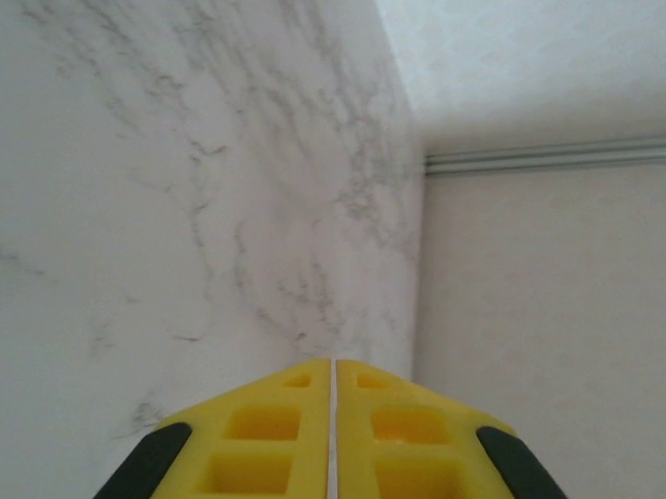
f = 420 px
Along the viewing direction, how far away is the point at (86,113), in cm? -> approx. 14.9 centimetres
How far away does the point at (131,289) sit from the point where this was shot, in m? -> approx. 0.168 metres
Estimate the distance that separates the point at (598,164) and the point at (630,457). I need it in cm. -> approx. 45.4 centimetres
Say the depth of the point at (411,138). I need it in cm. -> approx. 67.4 centimetres
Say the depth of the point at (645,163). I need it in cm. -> approx. 68.5 centimetres
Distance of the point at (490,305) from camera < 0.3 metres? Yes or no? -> no
